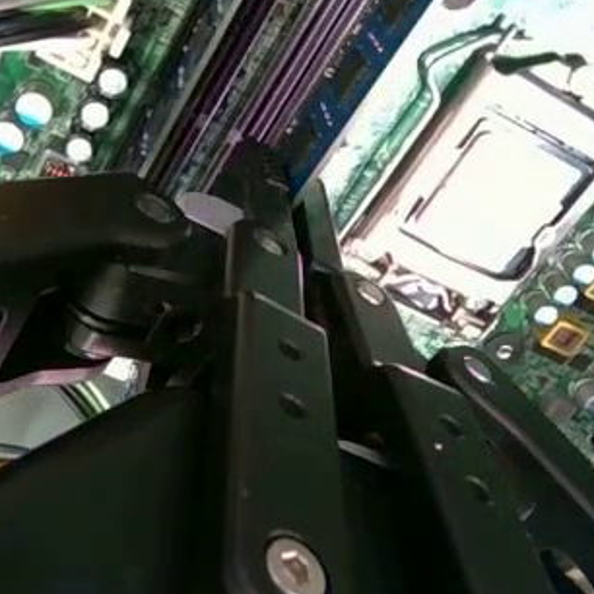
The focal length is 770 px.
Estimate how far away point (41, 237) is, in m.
0.099
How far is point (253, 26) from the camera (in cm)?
16.3
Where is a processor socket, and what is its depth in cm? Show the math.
Pixel: (515, 158)
Edge pixels: (428, 280), (561, 91)
Size in pixels = √((561 − 428)² + (280 − 91)²) = 231 px
Real size ≈ 5.5 cm
Distance from the camera = focal length × real size / size in pixels = 770 × 5.5 / 231 = 18.3 cm
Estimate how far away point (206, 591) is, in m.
0.064
